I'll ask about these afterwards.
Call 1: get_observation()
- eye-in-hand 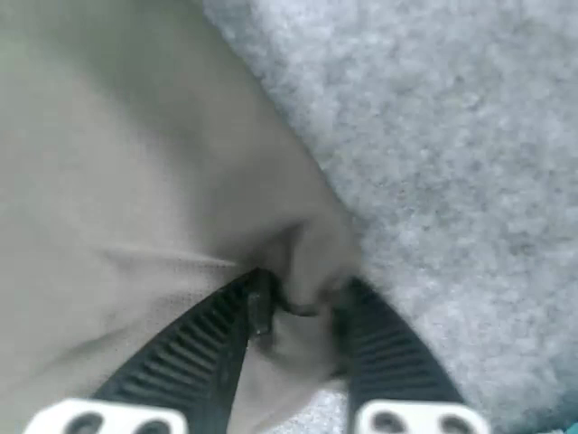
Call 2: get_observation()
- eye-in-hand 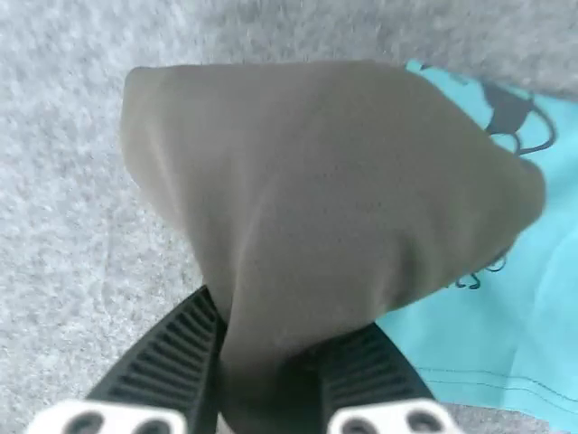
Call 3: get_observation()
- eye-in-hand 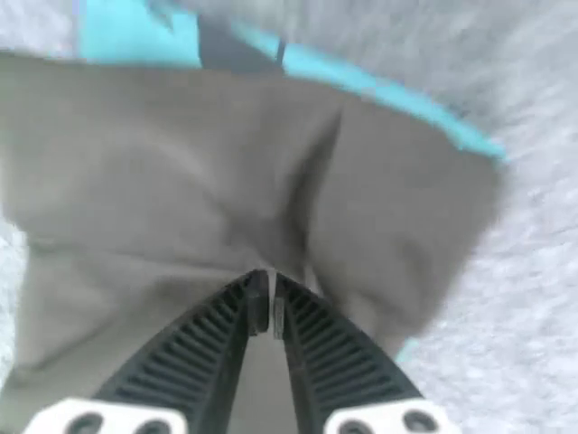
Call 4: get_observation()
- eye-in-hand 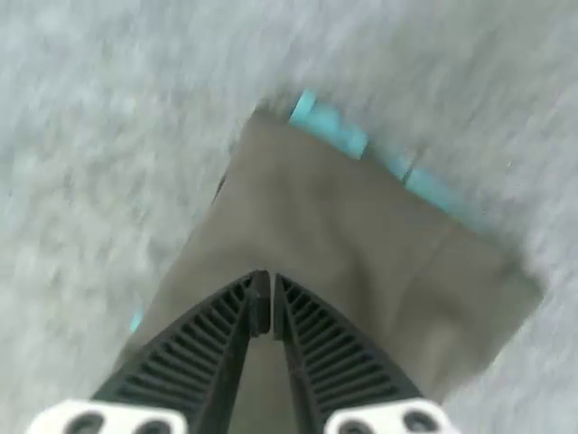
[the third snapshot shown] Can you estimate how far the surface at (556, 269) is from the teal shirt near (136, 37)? Around 188 mm
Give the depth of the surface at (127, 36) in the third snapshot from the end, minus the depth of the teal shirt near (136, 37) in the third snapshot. 88 mm
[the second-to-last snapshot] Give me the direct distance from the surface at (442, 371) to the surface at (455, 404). Around 23 mm
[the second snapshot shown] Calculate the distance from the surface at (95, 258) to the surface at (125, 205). Around 39 mm
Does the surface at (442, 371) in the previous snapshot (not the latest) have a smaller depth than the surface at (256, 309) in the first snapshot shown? No
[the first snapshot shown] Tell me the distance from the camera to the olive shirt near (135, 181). Around 112 mm
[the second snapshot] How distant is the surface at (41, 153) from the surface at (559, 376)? Around 309 mm
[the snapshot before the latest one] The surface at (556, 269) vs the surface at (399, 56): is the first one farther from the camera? Yes
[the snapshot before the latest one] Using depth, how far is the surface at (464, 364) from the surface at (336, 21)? Around 164 mm
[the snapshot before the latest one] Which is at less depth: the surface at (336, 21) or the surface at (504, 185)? The surface at (336, 21)
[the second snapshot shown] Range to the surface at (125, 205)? Around 237 mm
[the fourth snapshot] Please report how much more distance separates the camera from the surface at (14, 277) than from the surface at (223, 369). Around 110 mm
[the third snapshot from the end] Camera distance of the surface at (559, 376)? Around 213 mm
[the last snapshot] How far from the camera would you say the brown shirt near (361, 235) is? Around 196 mm
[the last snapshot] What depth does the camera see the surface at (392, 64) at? Around 190 mm
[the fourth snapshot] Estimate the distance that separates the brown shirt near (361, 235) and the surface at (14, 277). Around 173 mm
